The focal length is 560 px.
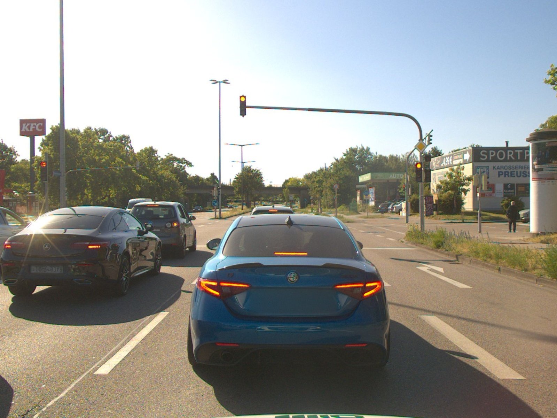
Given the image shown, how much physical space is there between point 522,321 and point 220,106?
56000 millimetres

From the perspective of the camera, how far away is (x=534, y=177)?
22.6 m

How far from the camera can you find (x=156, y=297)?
9.41 metres

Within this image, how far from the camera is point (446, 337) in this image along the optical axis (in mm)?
6662

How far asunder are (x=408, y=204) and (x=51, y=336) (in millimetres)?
56188

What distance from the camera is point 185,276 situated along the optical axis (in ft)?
39.6

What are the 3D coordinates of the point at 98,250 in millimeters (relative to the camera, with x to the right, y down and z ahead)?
(-2769, 612, 8728)

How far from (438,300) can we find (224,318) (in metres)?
5.76

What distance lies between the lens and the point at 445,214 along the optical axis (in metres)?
53.4

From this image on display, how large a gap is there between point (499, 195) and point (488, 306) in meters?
50.0

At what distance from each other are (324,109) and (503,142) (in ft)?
120

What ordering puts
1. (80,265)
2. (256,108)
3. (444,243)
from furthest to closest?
(256,108)
(444,243)
(80,265)

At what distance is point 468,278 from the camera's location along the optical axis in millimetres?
12417

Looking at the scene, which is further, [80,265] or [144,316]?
[80,265]

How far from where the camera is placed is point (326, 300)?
15.0 ft

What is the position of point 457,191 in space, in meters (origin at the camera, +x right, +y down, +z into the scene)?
(16.78, -1.57, 52.44)

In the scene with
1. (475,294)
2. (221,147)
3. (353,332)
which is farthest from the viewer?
(221,147)

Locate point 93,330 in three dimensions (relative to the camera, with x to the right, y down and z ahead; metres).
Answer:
(-2.26, 1.40, 6.91)

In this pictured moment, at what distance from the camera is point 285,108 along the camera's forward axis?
24.6 metres

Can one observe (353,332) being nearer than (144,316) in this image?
Yes

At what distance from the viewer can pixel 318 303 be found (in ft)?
15.0

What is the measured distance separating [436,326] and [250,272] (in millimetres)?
3690

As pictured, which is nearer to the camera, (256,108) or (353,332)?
(353,332)
